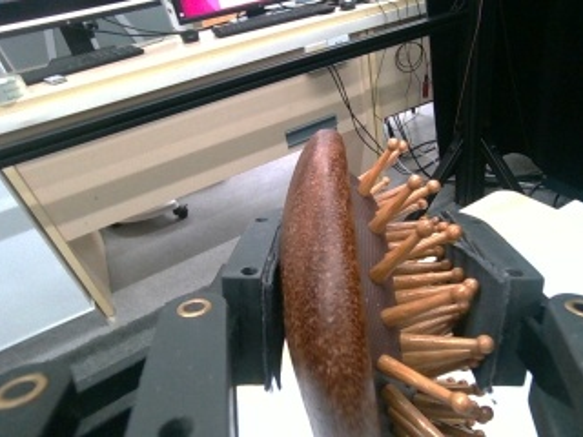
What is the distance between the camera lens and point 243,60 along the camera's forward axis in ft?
3.896

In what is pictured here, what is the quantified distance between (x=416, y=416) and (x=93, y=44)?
174.3 centimetres

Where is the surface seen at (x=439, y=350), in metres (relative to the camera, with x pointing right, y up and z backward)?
(0.031, -0.028, -0.080)

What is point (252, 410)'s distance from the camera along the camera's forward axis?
33.3 centimetres

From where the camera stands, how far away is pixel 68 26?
1355 mm

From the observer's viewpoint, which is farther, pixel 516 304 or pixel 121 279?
pixel 121 279

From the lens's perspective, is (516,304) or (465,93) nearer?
(516,304)

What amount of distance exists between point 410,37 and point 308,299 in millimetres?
1185

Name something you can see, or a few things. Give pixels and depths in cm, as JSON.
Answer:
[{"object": "brush", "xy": [339, 301], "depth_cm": 6.7}]

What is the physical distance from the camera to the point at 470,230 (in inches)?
3.61

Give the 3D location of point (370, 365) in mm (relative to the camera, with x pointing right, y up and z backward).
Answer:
(13, -25, -66)

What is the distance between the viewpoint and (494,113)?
1305 mm

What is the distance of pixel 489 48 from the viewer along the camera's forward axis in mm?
1148

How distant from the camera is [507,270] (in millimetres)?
74

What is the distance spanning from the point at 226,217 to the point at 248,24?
2.658 ft

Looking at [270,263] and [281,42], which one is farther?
[281,42]

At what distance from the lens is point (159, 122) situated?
1.225 metres

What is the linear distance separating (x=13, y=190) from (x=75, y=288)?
1.187 feet
